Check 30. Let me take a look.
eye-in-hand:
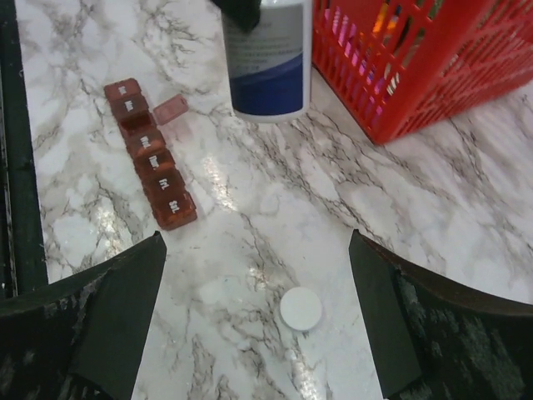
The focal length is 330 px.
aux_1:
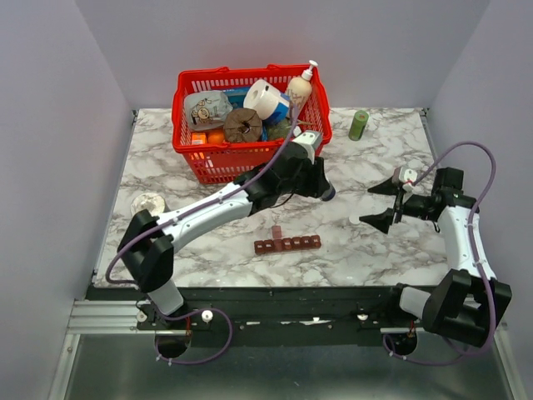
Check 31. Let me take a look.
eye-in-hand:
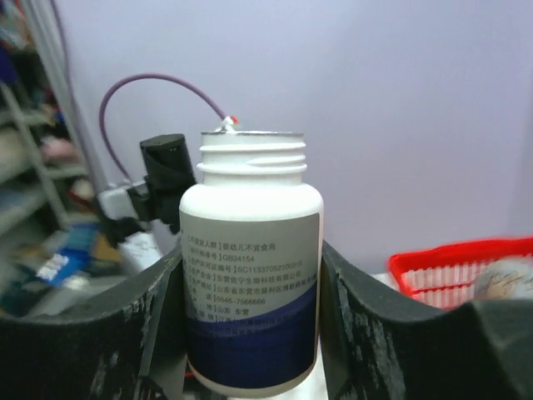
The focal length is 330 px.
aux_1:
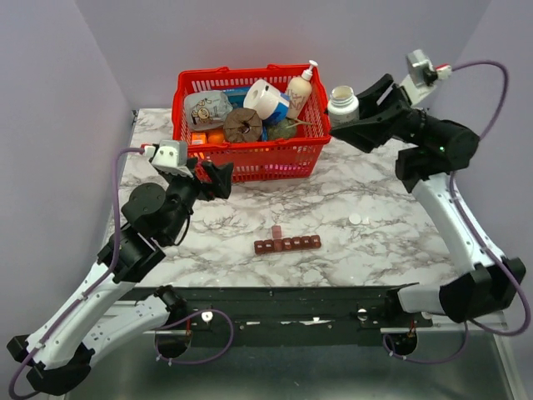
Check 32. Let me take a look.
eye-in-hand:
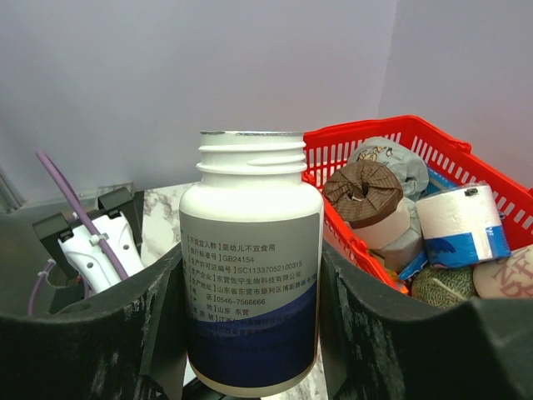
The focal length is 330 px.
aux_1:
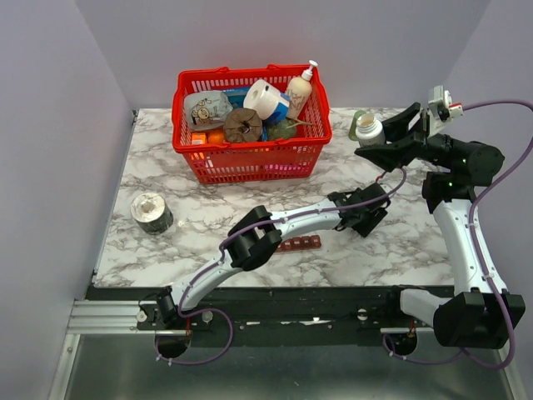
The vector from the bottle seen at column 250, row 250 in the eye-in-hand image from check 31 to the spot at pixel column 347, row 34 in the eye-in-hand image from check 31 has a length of 28 inches.
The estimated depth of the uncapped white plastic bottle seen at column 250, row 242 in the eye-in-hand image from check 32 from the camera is 4 inches.
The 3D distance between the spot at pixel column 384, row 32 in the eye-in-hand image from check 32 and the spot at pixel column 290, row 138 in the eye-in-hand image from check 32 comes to 36 inches.
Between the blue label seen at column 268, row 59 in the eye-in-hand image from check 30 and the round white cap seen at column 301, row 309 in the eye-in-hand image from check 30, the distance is 9 inches.
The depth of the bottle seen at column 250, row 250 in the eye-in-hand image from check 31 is 4 inches.
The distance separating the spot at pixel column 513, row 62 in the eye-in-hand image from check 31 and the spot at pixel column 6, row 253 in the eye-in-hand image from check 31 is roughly 114 inches.
